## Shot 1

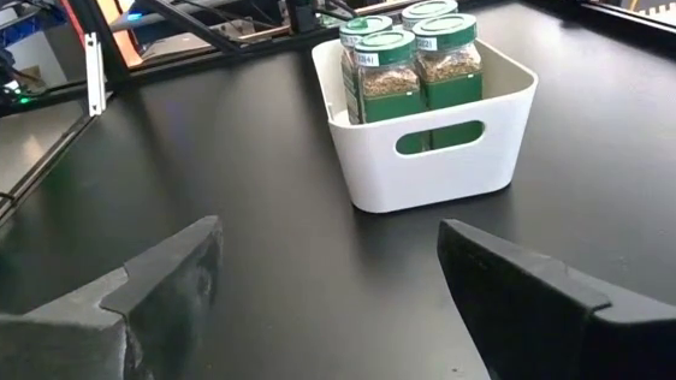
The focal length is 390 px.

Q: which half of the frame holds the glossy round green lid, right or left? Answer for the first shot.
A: right
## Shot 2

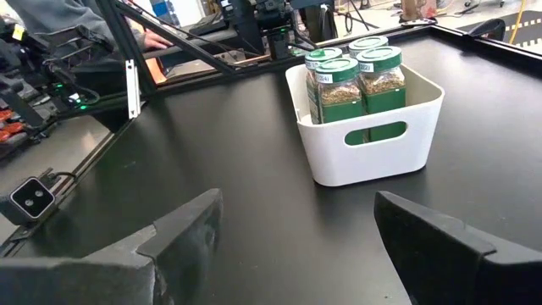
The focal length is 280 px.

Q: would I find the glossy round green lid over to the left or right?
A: right
